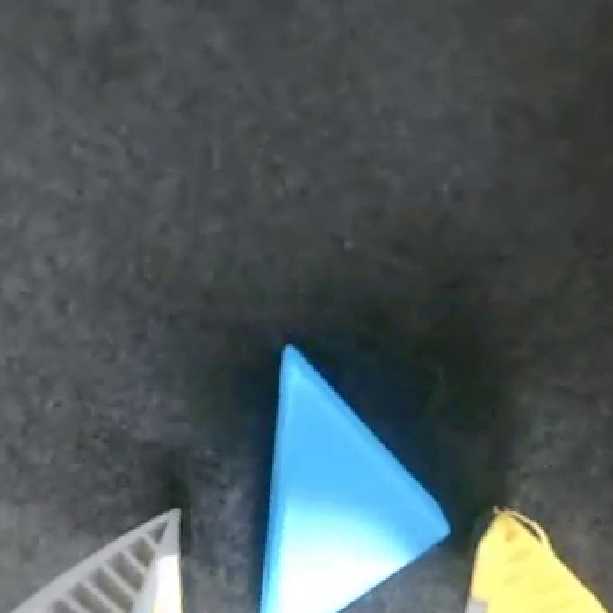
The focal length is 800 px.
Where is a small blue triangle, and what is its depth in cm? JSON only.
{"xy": [339, 501], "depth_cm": 10.7}
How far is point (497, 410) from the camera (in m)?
0.105
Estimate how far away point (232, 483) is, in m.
0.108
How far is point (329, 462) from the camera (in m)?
0.105
